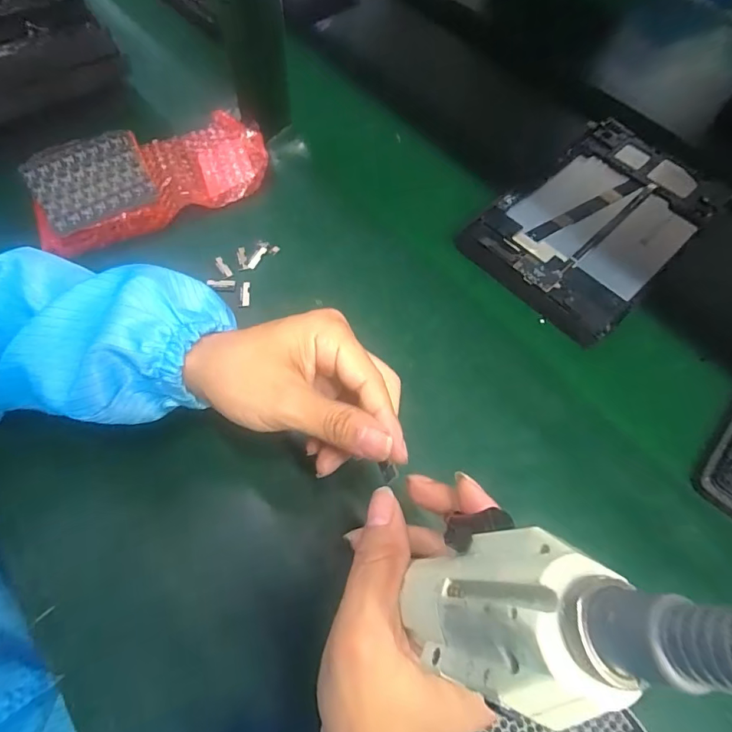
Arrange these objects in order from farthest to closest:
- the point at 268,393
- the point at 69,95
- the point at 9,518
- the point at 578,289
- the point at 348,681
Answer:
the point at 69,95, the point at 578,289, the point at 9,518, the point at 268,393, the point at 348,681

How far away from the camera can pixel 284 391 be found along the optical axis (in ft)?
0.71

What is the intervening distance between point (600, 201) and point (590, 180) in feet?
0.10

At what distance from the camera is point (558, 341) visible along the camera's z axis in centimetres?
39.3

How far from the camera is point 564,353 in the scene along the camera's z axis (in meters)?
0.39

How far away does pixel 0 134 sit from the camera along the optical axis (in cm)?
42.0

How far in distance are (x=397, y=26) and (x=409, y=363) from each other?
0.57 meters

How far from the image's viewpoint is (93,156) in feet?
1.38

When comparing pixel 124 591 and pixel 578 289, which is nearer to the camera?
pixel 124 591

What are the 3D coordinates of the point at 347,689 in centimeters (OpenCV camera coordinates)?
(-0.7, 11.3, 16.9)

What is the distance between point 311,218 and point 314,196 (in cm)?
2.8

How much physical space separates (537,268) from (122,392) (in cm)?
33.5

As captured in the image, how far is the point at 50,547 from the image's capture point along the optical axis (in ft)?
0.99

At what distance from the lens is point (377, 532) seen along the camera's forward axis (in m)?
0.20

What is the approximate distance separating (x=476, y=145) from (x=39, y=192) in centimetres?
61.5

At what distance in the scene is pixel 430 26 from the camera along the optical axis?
64.0 centimetres

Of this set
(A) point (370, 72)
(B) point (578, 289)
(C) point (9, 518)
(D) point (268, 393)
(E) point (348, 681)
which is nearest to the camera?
(E) point (348, 681)

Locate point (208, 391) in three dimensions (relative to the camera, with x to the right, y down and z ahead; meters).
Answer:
(-0.077, 0.011, 0.221)

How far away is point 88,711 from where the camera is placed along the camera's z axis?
0.859 ft

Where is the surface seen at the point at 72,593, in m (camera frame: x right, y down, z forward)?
(-0.186, 0.142, 0.291)

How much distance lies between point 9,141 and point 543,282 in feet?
1.73

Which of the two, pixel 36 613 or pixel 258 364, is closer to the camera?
pixel 258 364

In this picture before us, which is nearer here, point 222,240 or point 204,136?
point 222,240
